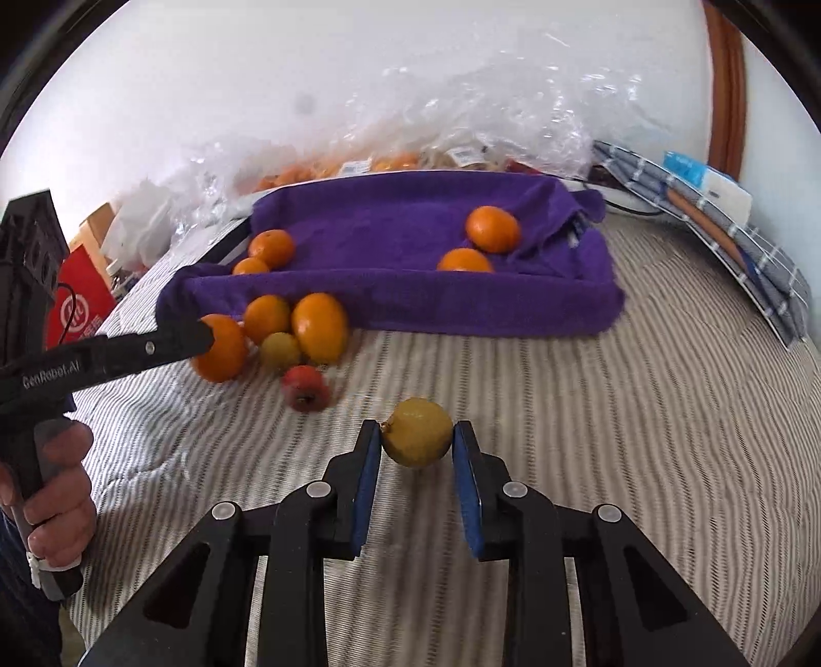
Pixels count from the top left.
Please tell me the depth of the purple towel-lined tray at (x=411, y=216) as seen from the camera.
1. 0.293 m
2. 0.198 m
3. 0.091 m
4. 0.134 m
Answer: 1
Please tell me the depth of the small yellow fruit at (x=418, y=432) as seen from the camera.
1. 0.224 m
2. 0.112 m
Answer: 2
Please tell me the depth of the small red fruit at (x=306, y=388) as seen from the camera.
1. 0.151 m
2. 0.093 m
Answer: 1
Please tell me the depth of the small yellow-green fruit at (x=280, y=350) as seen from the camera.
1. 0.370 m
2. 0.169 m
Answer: 2
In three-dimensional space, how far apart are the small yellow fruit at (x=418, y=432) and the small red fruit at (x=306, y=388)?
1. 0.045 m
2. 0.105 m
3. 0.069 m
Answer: 3
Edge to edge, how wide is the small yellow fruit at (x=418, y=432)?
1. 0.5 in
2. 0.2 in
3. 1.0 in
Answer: 3
